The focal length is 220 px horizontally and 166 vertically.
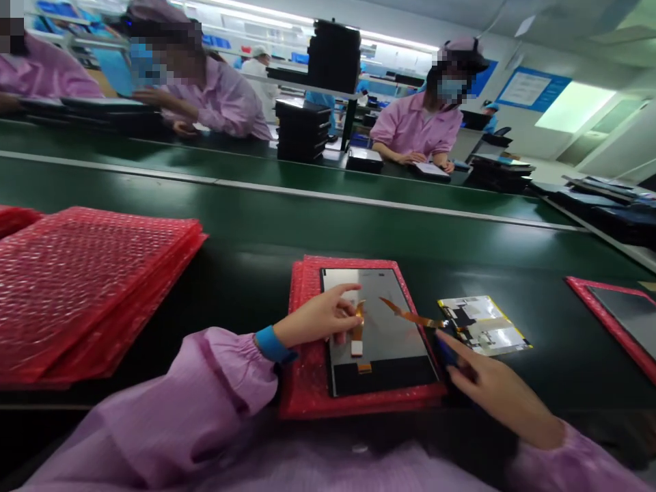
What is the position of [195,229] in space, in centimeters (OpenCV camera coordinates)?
(-22.5, -3.7, 40.3)

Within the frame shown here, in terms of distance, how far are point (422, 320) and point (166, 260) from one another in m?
0.396

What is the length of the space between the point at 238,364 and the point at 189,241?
0.886 ft

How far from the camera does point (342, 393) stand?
0.843 ft

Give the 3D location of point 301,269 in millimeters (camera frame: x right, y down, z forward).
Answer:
(-48, 59, 415)

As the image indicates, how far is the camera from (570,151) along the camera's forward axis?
5.203m

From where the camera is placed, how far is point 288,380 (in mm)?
268

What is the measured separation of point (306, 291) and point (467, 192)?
103.6 cm

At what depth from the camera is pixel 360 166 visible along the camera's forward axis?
38.91 inches

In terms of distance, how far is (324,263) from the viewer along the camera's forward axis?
42.6 cm

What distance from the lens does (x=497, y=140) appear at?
3.238m

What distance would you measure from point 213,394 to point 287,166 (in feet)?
3.350

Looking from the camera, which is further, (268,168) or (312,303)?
(268,168)

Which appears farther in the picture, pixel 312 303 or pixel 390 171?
pixel 390 171

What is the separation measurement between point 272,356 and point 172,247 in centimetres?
26.2

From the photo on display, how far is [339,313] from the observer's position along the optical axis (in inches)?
12.85

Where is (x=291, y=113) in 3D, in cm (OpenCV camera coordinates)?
(-12.8, -63.6, 81.2)

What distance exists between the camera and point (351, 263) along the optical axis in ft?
1.433

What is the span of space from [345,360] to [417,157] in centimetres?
115.4

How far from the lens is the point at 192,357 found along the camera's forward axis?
0.795 feet
